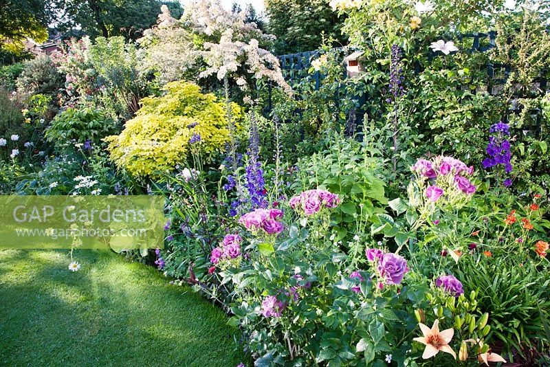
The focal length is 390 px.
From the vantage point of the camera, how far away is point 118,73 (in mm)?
5383

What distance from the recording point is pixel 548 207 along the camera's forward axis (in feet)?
9.20

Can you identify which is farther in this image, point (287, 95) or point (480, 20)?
point (287, 95)

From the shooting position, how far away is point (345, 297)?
144 cm

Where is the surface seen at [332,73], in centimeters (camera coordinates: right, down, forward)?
(60, -115, 413)

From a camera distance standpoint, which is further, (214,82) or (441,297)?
(214,82)

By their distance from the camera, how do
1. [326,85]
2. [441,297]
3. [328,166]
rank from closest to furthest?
[441,297], [328,166], [326,85]

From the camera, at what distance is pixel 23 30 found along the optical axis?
19391 millimetres

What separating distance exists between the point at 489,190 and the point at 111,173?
355cm

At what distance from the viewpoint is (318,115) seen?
13.8ft

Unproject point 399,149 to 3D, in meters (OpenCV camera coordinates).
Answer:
(1.12, -0.31, 3.54)

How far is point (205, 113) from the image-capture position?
13.4ft

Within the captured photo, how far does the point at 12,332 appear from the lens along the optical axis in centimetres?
246

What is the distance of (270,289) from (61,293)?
2.11 m

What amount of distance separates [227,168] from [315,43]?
9.06 meters

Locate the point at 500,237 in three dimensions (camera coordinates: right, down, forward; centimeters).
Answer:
(130, 31, 226)

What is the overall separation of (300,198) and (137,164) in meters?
2.38

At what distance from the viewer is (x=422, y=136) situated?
11.4 ft

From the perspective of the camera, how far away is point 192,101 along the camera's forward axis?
4258 mm

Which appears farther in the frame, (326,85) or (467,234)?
(326,85)

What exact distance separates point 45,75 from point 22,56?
44.4ft

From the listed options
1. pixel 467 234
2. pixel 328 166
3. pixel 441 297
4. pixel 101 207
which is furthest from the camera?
pixel 101 207

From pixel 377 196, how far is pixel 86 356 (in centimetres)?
199
